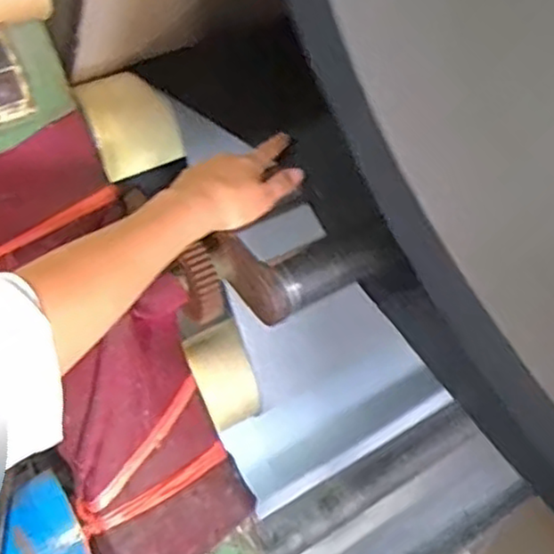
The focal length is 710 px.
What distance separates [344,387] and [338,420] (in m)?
0.052

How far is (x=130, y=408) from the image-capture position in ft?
1.904

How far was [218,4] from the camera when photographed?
81.8cm

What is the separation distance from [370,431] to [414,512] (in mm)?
169

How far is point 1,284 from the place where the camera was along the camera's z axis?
404 mm

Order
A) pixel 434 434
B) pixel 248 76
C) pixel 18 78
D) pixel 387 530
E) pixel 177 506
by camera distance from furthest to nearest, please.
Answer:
pixel 387 530 → pixel 434 434 → pixel 248 76 → pixel 177 506 → pixel 18 78

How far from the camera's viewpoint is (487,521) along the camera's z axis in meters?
1.136

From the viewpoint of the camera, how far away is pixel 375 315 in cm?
102.8

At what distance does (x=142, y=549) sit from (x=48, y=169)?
0.328 m

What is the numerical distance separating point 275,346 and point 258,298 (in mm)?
404

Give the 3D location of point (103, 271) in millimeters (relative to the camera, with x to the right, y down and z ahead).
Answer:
(-117, -4, 470)

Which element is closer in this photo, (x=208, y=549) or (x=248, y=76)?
(x=208, y=549)

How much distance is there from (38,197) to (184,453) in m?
0.254

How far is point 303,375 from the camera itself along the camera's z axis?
1026 mm

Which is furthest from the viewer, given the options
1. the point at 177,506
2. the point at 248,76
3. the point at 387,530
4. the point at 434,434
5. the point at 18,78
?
the point at 387,530

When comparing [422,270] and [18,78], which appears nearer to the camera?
[18,78]

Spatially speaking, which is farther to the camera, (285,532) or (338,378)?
(338,378)

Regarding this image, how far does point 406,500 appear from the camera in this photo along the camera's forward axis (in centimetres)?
118.5

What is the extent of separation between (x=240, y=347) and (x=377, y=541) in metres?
0.412

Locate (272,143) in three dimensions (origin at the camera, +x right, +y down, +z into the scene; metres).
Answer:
(-0.005, -0.126, 0.663)

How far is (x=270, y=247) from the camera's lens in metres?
0.645

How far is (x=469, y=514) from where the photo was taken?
1150 mm

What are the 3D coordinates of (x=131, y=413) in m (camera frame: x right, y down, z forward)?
(-0.120, 0.112, 0.582)
